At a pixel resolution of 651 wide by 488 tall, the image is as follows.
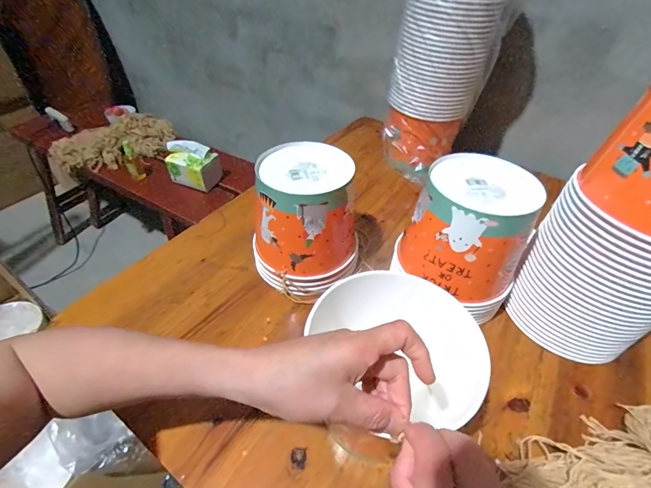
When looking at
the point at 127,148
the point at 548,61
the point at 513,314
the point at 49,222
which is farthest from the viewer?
the point at 49,222

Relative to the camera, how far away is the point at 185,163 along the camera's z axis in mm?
992

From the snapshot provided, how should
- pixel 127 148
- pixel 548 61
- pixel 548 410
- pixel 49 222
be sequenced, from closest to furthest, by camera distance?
pixel 548 410 < pixel 548 61 < pixel 127 148 < pixel 49 222

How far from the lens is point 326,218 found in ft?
1.431

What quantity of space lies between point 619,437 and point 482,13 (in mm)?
604

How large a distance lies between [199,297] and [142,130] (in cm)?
92.9

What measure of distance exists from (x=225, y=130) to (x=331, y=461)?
1.315 metres

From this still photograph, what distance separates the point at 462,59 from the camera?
1.945 ft

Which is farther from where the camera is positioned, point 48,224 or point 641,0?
point 48,224

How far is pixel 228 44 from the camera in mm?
989

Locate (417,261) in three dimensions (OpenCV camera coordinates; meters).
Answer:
(0.119, 0.023, 0.443)

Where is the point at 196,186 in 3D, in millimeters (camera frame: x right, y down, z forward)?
(-393, -175, 1040)

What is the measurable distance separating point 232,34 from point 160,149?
1.483ft

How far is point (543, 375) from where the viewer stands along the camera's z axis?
0.433 metres

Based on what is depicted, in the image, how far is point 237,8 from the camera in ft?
2.908

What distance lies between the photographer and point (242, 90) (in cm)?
117.1

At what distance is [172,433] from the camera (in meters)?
0.375

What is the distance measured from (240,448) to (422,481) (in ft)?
0.779

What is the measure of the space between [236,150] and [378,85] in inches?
26.54

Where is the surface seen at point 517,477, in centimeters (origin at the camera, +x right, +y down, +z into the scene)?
(18.4, 22.4, 32.8)

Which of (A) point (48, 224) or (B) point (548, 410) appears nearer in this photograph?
(B) point (548, 410)

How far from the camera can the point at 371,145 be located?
0.847 meters

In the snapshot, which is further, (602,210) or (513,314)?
(513,314)
